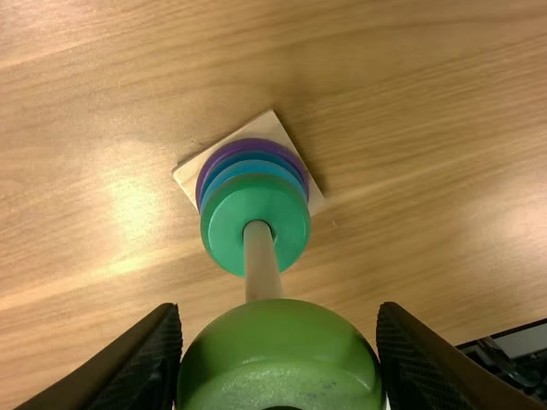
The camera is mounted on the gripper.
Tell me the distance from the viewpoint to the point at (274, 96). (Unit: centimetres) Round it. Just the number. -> 26
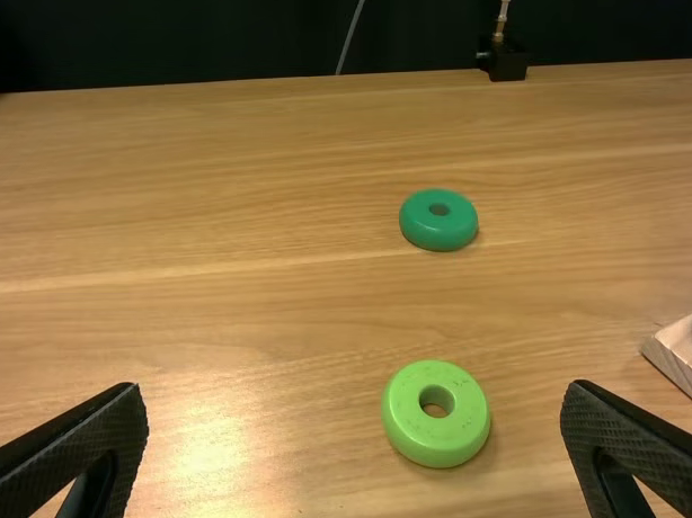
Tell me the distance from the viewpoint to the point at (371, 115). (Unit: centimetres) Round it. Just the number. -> 49
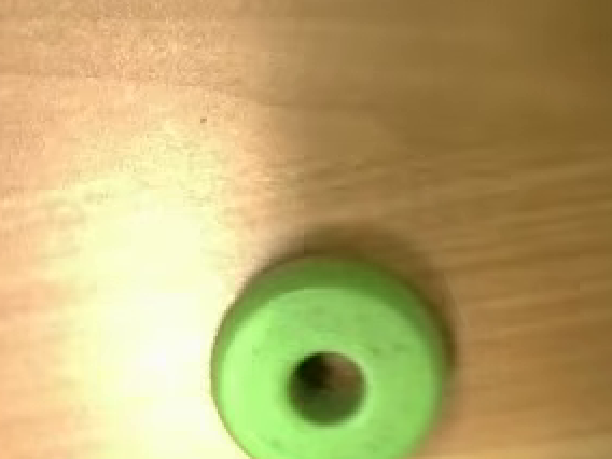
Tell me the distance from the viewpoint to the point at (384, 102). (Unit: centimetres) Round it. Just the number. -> 19
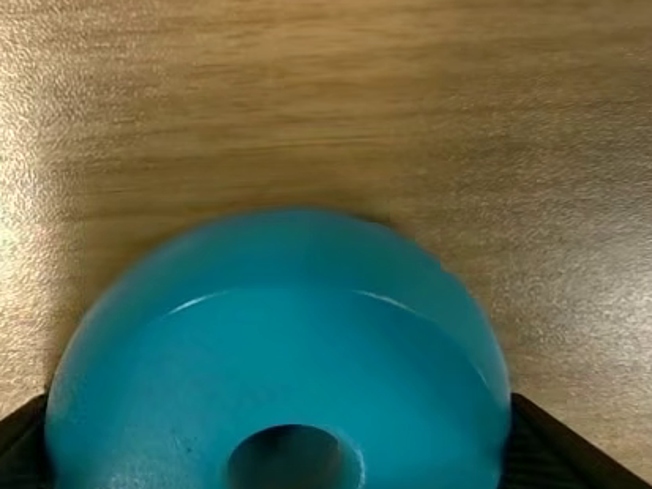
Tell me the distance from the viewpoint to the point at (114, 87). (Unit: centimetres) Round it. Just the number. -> 8
